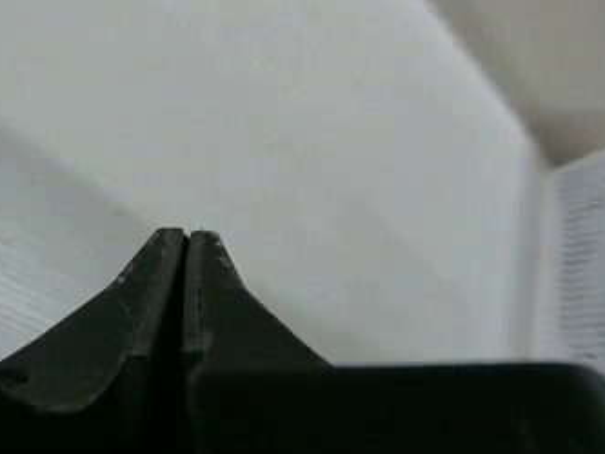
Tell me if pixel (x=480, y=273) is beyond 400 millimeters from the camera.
Yes.

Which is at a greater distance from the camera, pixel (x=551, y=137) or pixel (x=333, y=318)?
pixel (x=551, y=137)

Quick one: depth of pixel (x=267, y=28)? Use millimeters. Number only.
493

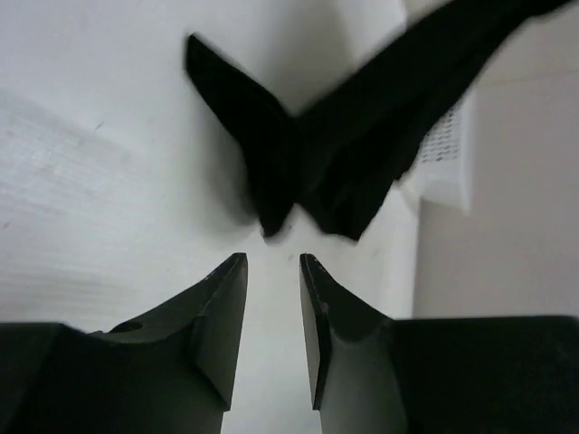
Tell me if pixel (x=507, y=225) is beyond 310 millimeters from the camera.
Yes.

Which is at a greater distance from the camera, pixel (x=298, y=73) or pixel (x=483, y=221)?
pixel (x=483, y=221)

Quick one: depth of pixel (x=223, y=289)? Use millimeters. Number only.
100

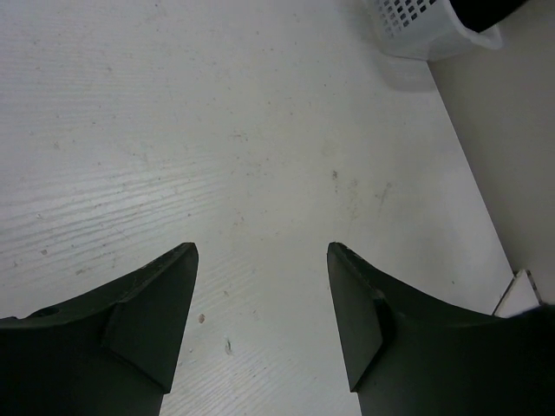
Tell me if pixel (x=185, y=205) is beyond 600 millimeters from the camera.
No.

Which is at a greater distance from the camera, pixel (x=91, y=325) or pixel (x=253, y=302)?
pixel (x=253, y=302)

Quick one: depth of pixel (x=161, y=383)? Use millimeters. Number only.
104

